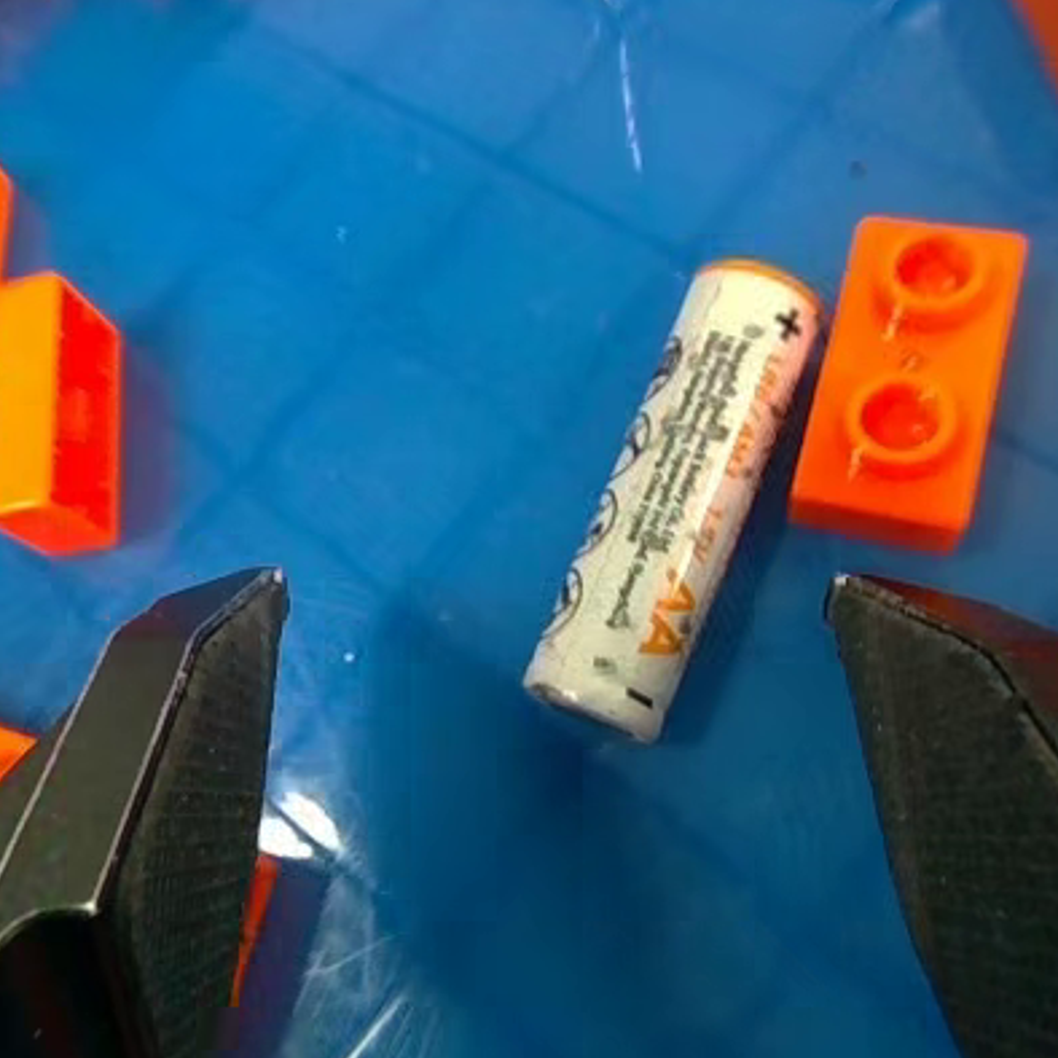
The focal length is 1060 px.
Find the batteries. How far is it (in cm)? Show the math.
Position in the image: (683, 498)
Edges: (587, 715), (768, 270)
Span in the image = sqrt((768 - 587)^2 + (715 - 270)^2) = 480 px
True span ≈ 5.2 cm
Distance = focal length * true span / span in the image = 1060 * 5.2 / 480 = 11.5 cm
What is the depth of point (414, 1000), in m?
0.11
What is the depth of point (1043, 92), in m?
0.13
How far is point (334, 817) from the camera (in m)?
0.12
